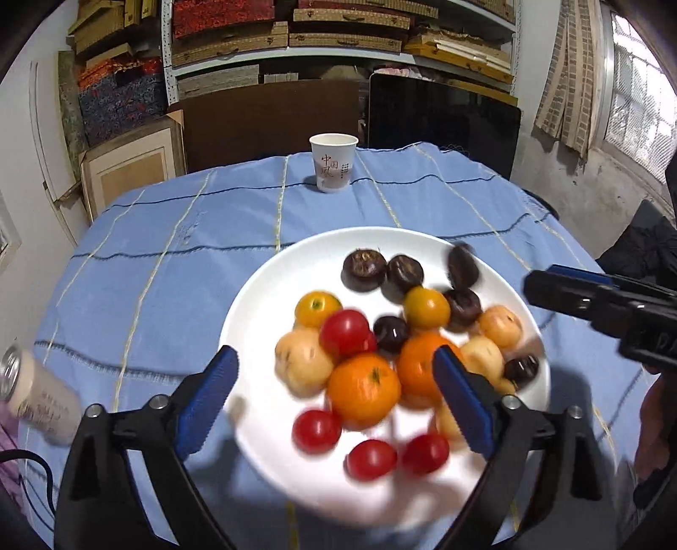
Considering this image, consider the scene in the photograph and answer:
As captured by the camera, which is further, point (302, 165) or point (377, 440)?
point (302, 165)

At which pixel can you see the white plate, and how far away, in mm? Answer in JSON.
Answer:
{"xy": [271, 291], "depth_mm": 211}

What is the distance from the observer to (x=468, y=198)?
404 millimetres

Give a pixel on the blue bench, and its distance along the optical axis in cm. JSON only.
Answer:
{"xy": [169, 236], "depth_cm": 31.1}

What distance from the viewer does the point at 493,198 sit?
40.6cm

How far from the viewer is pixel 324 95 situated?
971 millimetres

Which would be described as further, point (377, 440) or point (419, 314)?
point (419, 314)

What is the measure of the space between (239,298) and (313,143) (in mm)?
264

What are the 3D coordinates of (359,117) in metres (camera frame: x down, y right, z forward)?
(-0.767, 0.116, 1.066)

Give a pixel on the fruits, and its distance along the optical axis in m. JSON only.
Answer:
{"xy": [372, 339], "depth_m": 0.163}

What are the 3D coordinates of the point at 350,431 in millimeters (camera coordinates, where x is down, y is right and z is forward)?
(101, 11, 151)

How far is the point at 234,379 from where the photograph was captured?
0.347ft

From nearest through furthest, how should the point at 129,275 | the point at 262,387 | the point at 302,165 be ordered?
the point at 262,387
the point at 129,275
the point at 302,165

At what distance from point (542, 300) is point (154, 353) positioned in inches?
11.55

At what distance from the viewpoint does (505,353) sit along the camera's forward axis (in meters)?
0.171

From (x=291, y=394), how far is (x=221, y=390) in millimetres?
85

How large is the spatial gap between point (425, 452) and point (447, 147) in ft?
4.634

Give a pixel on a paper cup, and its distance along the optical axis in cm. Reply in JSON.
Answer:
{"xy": [333, 162], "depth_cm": 35.2}

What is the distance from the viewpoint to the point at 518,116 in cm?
105.2

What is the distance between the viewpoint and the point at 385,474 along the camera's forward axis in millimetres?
117

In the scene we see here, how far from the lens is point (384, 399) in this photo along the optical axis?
0.453 feet
